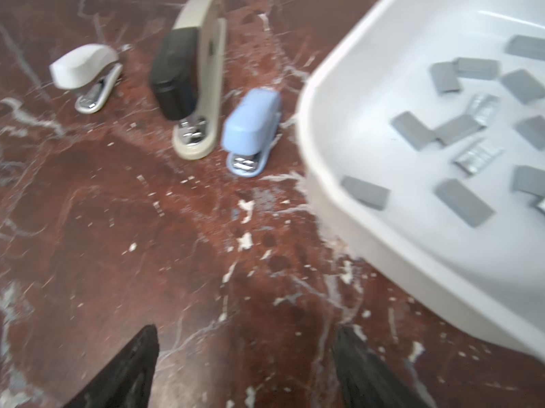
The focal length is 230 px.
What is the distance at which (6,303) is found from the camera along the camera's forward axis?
143 millimetres

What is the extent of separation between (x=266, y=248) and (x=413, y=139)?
124 mm

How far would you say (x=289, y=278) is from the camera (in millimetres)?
147

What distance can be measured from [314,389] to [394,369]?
4.3cm

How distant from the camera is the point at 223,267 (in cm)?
15.0

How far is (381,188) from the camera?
15.9 centimetres

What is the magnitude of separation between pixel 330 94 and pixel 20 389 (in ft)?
0.829

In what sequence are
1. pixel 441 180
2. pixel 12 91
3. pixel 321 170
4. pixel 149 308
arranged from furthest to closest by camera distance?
1. pixel 12 91
2. pixel 441 180
3. pixel 149 308
4. pixel 321 170

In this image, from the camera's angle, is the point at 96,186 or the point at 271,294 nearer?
the point at 271,294

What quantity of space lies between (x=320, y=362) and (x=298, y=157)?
0.408 ft

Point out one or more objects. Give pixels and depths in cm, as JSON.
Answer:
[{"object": "white mini stapler", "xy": [83, 65], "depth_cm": 18.3}]

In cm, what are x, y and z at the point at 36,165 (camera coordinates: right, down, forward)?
(-21.9, -3.4, 18.6)

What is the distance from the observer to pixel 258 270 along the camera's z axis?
14.9 centimetres

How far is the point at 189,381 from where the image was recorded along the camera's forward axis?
127mm

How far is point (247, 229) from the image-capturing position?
6.25 inches

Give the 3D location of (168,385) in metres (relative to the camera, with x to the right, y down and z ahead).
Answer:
(-0.061, 0.099, 0.126)

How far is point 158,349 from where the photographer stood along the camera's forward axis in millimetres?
90

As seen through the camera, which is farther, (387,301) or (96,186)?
(96,186)
